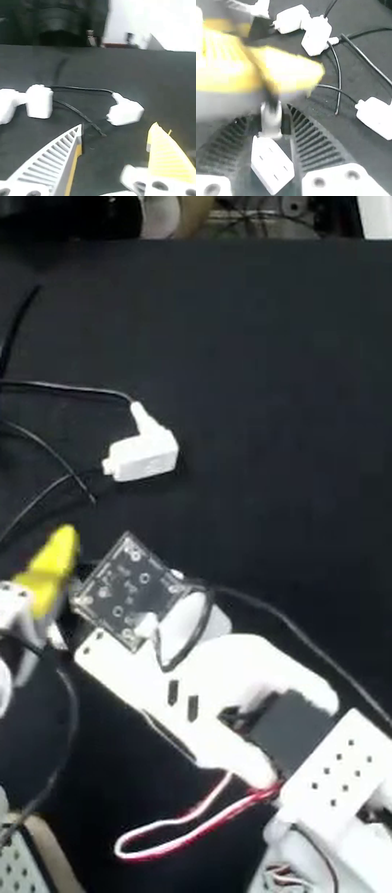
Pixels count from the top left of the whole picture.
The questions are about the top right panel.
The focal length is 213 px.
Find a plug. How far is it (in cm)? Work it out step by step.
Location: (380, 116)
Endpoints: (375, 97), (389, 140)
Size in pixels = sqrt((389 - 375)^2 + (140 - 97)^2) = 45 px
True size: about 5.1 cm
Distance = focal length * true size / size in pixels = 213 * 5.1 / 45 = 24.1 cm
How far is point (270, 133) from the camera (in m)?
0.118
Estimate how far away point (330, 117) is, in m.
0.260
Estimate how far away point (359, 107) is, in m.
0.261
